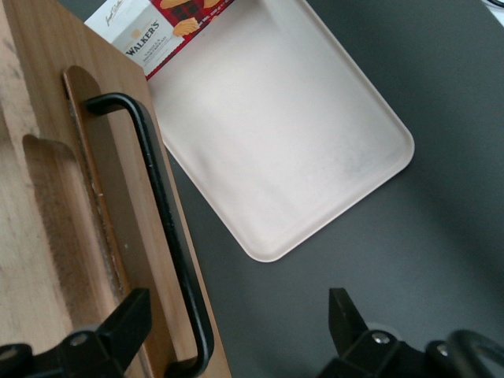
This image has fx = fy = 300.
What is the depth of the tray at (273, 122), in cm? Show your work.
True size ~ 31.3 cm
Edge pixels: (205, 30), (342, 212)
Size in the image = sqrt((342 - 205)**2 + (212 - 30)**2) = 228 px
Distance from the camera = focal length * true size / size in the image = 300 * 31.3 / 228 = 41.2 cm
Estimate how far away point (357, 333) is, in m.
0.104
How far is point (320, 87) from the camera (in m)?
0.404
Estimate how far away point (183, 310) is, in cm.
22.1
